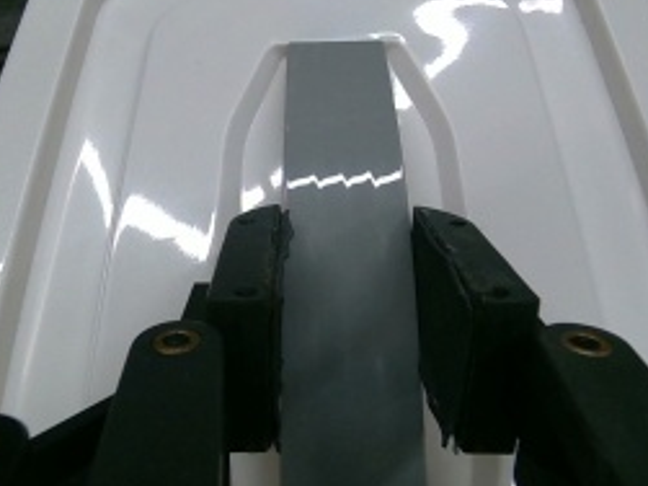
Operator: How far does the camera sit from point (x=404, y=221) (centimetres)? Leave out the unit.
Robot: 10.1
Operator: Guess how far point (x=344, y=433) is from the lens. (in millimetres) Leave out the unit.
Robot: 87
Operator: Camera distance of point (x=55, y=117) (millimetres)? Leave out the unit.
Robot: 122
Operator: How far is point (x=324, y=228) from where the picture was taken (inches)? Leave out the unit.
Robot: 3.9
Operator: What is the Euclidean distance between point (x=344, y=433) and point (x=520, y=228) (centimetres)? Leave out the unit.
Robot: 5.4
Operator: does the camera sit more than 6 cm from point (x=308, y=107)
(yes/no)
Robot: Yes
